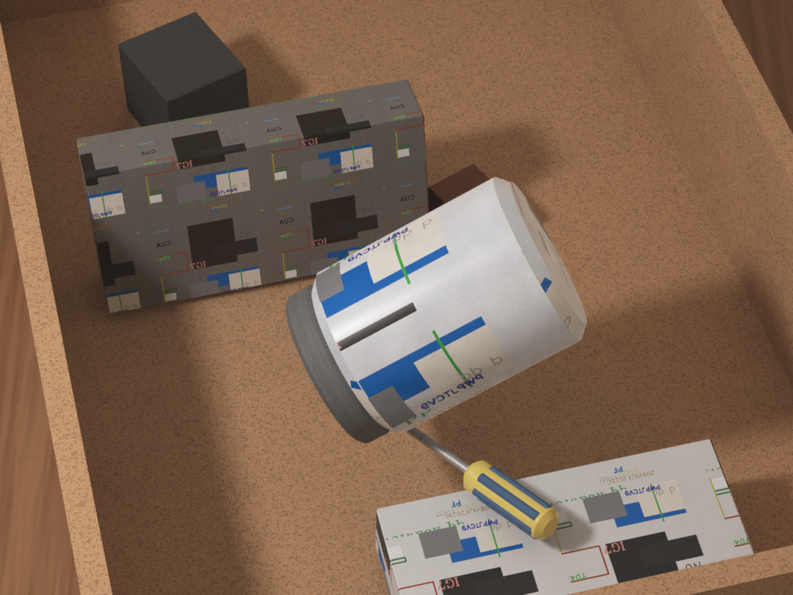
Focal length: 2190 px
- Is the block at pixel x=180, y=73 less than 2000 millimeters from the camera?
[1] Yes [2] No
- 1
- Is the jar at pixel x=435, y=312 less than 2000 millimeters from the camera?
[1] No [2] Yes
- 2
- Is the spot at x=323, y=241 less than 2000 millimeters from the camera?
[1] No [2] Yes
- 2
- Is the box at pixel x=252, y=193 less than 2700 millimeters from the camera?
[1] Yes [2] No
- 1
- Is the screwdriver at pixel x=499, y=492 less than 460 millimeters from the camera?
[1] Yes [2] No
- 2
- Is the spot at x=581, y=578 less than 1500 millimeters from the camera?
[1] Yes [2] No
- 1
